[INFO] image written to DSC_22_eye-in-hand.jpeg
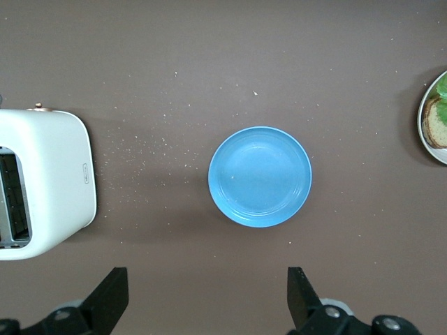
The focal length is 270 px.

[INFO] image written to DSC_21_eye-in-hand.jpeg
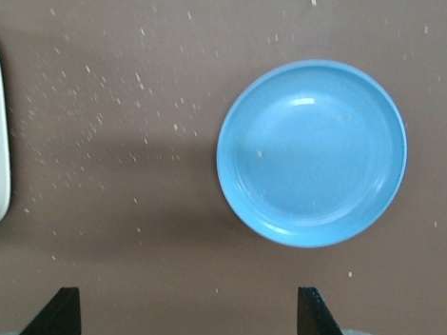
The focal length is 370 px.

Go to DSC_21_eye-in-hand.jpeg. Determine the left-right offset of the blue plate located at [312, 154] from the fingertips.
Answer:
Right 118 millimeters.
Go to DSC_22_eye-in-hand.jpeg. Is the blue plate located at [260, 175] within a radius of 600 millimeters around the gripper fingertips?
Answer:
Yep.
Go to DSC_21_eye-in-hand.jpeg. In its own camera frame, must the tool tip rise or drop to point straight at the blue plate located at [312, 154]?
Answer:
Up.
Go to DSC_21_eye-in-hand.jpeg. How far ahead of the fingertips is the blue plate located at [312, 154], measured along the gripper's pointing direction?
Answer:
243 millimeters.
